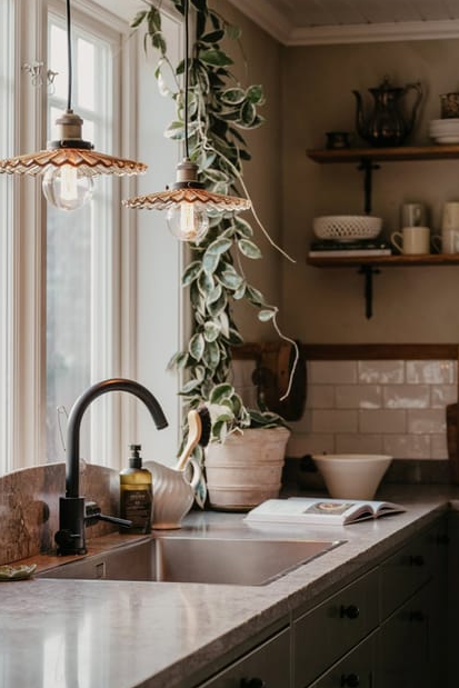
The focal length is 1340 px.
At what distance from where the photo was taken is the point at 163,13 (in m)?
3.68

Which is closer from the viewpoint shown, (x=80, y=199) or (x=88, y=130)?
(x=80, y=199)

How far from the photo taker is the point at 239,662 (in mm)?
2116

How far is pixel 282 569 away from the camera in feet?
10.3

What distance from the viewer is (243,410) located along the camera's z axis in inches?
149

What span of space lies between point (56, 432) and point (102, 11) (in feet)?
3.80

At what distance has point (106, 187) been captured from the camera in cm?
370

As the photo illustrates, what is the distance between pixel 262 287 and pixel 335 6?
0.99 meters

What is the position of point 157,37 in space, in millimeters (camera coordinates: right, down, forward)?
(-194, -821, 3581)

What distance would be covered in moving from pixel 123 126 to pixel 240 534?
123cm

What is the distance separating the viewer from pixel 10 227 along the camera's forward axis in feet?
10.2

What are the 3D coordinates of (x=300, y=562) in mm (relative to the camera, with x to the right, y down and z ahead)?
(148, 454, 2797)

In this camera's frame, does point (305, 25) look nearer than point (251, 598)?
No

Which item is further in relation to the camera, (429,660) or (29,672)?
(429,660)

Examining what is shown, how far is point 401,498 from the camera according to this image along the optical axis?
13.4ft

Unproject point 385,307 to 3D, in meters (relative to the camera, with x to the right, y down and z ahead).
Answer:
(0.56, -0.13, 4.77)

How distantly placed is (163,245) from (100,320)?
30 centimetres

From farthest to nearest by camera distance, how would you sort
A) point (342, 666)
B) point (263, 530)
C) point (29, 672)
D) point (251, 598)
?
point (263, 530), point (342, 666), point (251, 598), point (29, 672)

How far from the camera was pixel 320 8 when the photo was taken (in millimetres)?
4570

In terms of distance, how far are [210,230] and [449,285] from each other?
1.18 meters

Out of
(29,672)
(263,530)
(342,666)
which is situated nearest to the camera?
(29,672)

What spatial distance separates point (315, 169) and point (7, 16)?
6.34ft

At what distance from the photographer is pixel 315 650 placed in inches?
101
